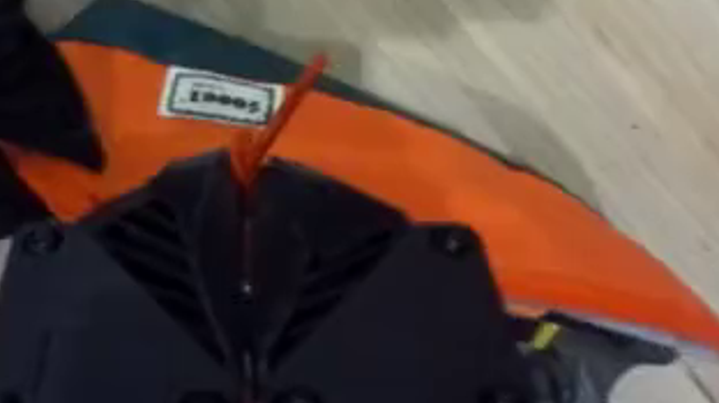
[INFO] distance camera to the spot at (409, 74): 309 mm
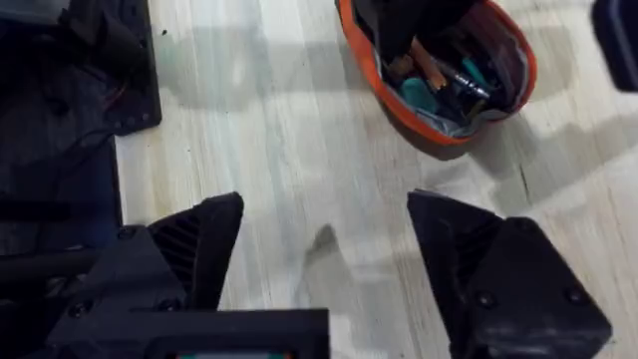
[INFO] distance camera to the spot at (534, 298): 100 mm
